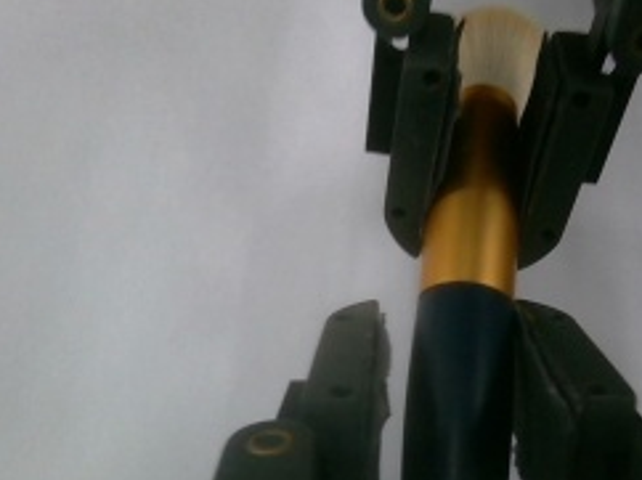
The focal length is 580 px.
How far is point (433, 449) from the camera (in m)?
0.08
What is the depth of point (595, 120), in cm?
9.4
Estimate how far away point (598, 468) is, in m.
0.07
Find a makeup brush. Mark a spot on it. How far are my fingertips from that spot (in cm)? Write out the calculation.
Where the fingertips would meet: pixel (439, 350), depth: about 11.4 cm
Makeup brush: pixel (457, 399), depth: about 8.0 cm
Forward = object depth - fingertip depth = 8.0 - 11.4 = -3.4 cm
Right of the fingertips: about 0.0 cm
Down from the fingertips: about 0.5 cm
Total distance = sqrt(forward^2 + right^2 + down^2) = sqrt((-3.4)^2 + 0.0^2 + 0.5^2) = 3.4 cm
